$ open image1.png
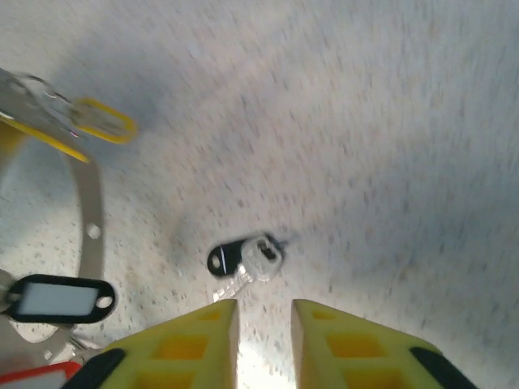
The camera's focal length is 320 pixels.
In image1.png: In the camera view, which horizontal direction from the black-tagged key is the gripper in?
right
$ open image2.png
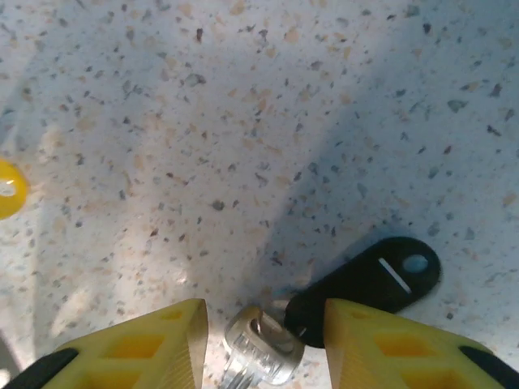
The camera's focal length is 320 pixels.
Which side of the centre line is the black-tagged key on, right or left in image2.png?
right
